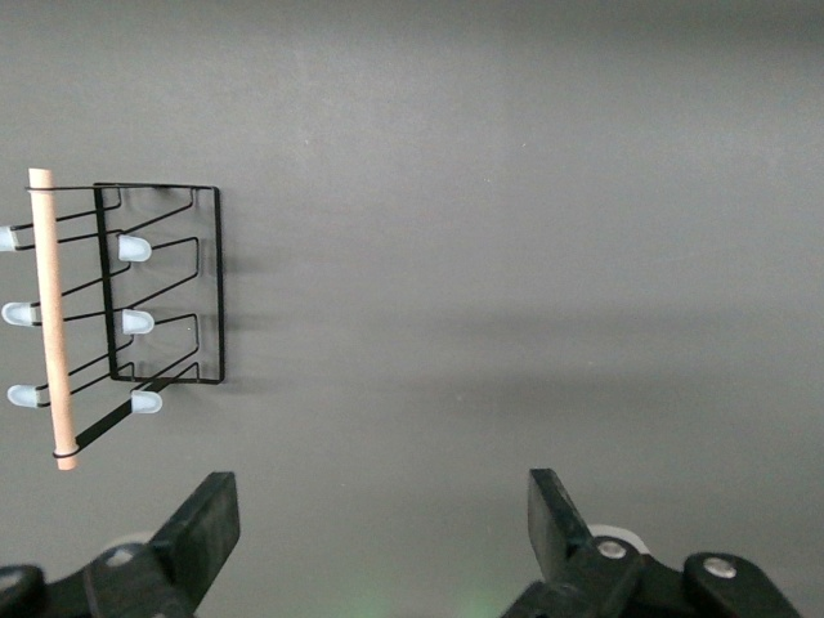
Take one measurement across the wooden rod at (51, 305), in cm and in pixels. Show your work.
Real size ≈ 25.0 cm
Edge pixels: (40, 169), (66, 469)
Apparent size = √((66 − 40)² + (469 − 169)²) = 301 px
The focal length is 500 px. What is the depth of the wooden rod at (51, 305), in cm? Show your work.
Depth = focal length × real size / apparent size = 500 × 25.0 / 301 = 41.5 cm
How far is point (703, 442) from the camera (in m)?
0.596
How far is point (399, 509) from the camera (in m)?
0.621
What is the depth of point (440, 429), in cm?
59.6
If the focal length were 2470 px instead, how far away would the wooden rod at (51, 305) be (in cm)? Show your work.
Depth = focal length × real size / apparent size = 2470 × 25.0 / 301 = 205.1 cm
